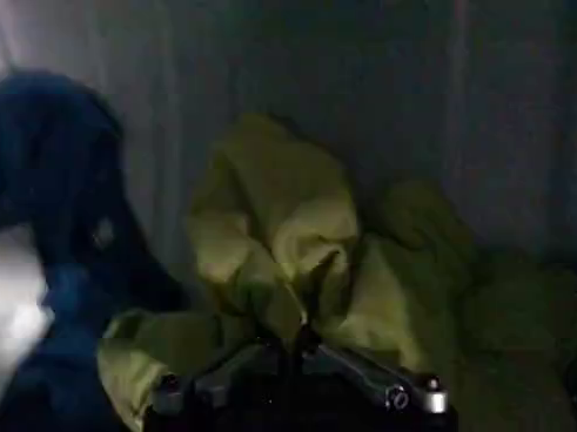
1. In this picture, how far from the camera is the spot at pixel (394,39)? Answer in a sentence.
From the viewpoint of this photo, the spot at pixel (394,39) is 185 millimetres away.
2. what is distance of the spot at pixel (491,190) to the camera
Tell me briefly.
The spot at pixel (491,190) sits 191 millimetres from the camera.
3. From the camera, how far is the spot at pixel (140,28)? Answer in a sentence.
Seen from the camera, the spot at pixel (140,28) lies at a depth of 208 millimetres.
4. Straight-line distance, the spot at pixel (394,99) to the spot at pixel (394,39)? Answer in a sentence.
The straight-line distance between the spot at pixel (394,99) and the spot at pixel (394,39) is 27 millimetres.
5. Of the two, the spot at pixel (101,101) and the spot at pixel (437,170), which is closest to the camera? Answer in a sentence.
Of the two, the spot at pixel (101,101) and the spot at pixel (437,170), the one nearest the camera is the spot at pixel (437,170).
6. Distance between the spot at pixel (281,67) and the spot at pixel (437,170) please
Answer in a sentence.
Measured point to point, the spot at pixel (281,67) and the spot at pixel (437,170) are 94 millimetres apart.
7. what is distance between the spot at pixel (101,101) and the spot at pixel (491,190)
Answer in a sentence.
A straight line from the spot at pixel (101,101) to the spot at pixel (491,190) would be 220 millimetres long.
